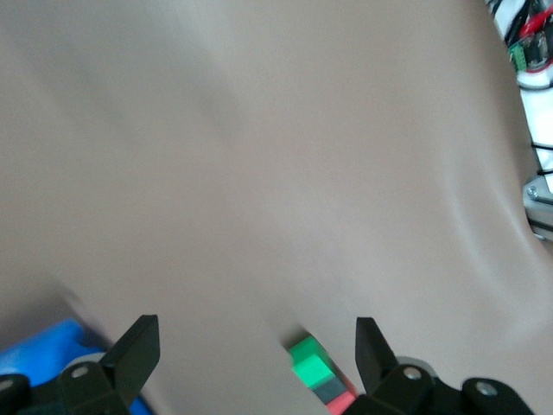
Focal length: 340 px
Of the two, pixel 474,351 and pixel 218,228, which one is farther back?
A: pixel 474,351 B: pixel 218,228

A

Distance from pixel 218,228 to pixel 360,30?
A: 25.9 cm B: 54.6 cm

A

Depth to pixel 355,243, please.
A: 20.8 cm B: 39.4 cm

B

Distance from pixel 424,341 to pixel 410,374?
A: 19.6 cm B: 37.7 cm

B

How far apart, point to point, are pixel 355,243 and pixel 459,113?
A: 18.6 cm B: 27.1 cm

A

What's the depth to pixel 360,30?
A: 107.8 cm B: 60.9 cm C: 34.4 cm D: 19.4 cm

C

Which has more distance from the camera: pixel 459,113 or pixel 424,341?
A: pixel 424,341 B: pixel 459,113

A

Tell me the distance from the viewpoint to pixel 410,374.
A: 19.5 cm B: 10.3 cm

B

